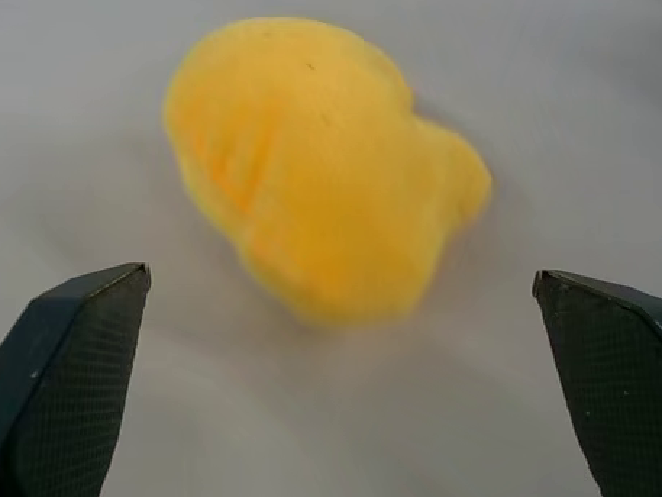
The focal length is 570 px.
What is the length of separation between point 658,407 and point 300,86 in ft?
0.29

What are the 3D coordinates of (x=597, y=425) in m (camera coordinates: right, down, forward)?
(0.039, 0.026, 0.084)

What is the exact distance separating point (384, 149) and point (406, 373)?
0.171 ft

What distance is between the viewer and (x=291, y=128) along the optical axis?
4.73 inches

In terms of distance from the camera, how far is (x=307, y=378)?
13.2cm

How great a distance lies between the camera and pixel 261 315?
14.1 cm

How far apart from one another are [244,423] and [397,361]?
0.04 metres

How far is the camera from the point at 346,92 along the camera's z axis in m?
0.12

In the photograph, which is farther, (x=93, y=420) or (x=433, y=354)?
(x=433, y=354)

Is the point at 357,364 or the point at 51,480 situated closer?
the point at 51,480

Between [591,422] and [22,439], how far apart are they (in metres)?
0.08

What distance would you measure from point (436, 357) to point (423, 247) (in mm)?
27

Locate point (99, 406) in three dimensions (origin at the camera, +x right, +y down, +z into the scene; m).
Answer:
(-0.031, 0.021, 0.076)

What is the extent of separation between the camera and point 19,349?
0.212 feet

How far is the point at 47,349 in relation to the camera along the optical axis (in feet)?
0.21

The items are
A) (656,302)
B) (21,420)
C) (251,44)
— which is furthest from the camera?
(251,44)

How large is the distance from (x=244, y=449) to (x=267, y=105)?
0.07 metres

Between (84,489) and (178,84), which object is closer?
(84,489)

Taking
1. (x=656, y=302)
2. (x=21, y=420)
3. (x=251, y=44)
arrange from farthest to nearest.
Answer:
(x=251, y=44) > (x=656, y=302) > (x=21, y=420)

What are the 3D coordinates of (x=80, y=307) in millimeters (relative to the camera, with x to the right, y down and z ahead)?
(-33, 8, 73)

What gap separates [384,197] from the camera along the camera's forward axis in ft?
0.41

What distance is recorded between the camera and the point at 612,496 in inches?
3.17

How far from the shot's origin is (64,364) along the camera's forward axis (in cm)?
6.6
